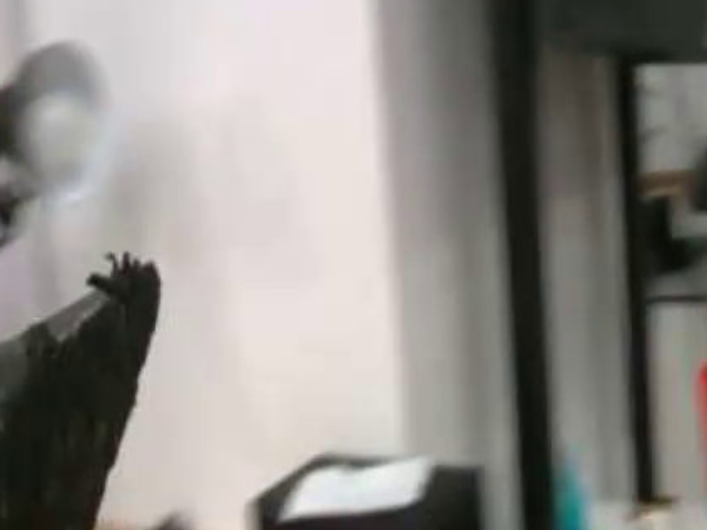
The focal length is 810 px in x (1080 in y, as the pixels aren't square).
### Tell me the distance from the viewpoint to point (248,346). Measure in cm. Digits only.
95.6

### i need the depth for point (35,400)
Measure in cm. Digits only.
9.6

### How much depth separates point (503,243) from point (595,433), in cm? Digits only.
35.3

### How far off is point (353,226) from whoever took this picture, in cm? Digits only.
85.6

